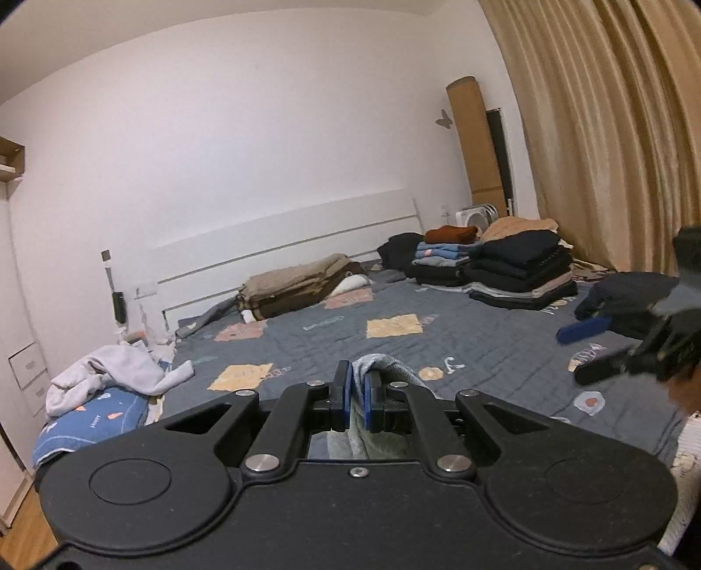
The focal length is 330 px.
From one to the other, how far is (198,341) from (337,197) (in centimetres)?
121.4

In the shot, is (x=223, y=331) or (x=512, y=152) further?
(x=512, y=152)

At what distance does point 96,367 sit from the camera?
0.839m

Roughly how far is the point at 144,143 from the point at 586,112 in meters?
2.586

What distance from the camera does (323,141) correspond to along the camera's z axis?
1.964 m

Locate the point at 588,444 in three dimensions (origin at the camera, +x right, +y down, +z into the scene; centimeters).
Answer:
(5.2, 3.5, 5.4)

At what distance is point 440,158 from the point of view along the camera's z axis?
2.264 m

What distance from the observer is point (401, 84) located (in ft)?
6.880

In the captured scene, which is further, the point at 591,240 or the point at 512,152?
the point at 512,152

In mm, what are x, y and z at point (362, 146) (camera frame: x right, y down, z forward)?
(17, -957, 2052)

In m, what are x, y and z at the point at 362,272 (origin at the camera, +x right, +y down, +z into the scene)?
(0.020, -0.092, 1.892)

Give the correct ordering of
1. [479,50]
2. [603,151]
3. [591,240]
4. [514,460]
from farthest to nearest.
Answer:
1. [479,50]
2. [591,240]
3. [603,151]
4. [514,460]

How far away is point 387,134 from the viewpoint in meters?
2.105

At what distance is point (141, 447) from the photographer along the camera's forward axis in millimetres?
54

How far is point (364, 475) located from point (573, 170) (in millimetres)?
2013

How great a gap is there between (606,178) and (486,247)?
39.61 inches

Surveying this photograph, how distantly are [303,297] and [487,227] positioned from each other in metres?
1.244

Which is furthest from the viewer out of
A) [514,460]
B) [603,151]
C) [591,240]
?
[591,240]

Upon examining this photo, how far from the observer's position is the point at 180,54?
5.025 ft

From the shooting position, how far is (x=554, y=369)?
0.617 m

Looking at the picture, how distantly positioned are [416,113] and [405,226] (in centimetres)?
89.1

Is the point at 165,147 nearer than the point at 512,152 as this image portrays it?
Yes

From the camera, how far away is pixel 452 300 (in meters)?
1.260
